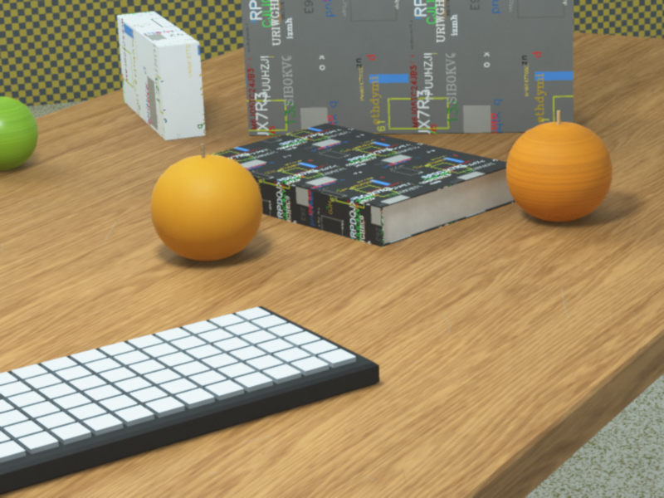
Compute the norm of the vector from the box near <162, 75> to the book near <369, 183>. Roughly 0.33 meters.
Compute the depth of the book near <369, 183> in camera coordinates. Close to 1.35 meters.
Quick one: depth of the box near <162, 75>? Estimated at 1.60 meters.
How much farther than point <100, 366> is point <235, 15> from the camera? Point <235, 15> is 3.75 meters farther back.
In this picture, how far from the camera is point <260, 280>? Looks like 1.24 meters.
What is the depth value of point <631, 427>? Its depth is about 2.60 meters.
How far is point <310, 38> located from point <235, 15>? Best guess: 3.25 meters.
